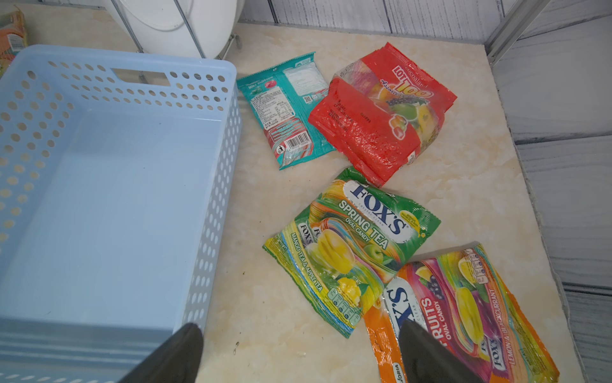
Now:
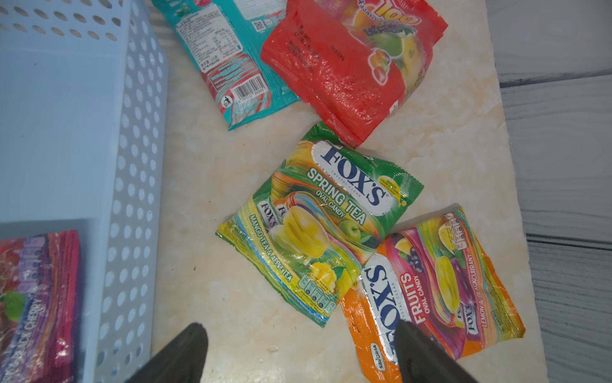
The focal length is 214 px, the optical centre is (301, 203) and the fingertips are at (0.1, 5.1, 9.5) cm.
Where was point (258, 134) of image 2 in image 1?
[301, 173]
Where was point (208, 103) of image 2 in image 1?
[266, 150]
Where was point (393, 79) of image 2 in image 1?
[409, 136]
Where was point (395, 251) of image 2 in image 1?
[416, 277]
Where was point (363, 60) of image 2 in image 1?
[385, 122]
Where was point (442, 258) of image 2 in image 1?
[463, 289]
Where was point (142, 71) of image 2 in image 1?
[230, 129]
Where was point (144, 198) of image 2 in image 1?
[218, 214]
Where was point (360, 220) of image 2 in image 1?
[382, 245]
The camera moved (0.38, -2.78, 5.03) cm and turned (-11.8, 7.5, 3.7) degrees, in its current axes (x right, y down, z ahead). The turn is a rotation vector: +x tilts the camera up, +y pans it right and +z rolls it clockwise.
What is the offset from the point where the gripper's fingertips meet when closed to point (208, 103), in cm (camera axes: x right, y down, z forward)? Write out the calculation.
Same point in image 1: (266, 150)
Lens distortion: small
With the camera's turn undone = (266, 150) rotated by (11.8, -7.5, -3.7) degrees = (227, 101)
Shift in x = 227 - 208 = 19 px
Pixels from centre = 227 - 301 = -74 px
Depth = (focal length * move right - pixels from centre * move ahead) / shift = (214 * 0.38 - (-74) * 5.03) / 19 = (81.32 - (-372.22)) / 19 = 453.54 / 19 = 23.9 cm
Right of the camera ≈ -10.4 cm
Down from the camera ≈ -10.4 cm
From the fingertips = (right, down, depth) - fingertips = (-10.4, -10.4, 23.9) - (0.1, 5.1, 9.5) = (-10.5, -15.5, 14.4) cm
Between the fingers? no
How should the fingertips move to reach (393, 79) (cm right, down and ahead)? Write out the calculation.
Same point in image 1: (409, 136)
Lens distortion: small
With the camera's turn undone = (409, 136) rotated by (11.8, -7.5, -3.7) degrees = (378, 83)
Shift in x = 378 - 393 = -15 px
Pixels from centre = 378 - 301 = 77 px
Depth = (focal length * move right - pixels from centre * move ahead) / shift = (214 * 0.38 - 77 * 5.03) / (-15) = (81.32 - 387.31) / (-15) = -305.99 / (-15) = 20.4 cm
Right of the camera ≈ 8.7 cm
Down from the camera ≈ -11.0 cm
From the fingertips = (right, down, depth) - fingertips = (8.7, -11.0, 20.4) - (0.1, 5.1, 9.5) = (8.6, -16.1, 10.9) cm
Between the fingers? no
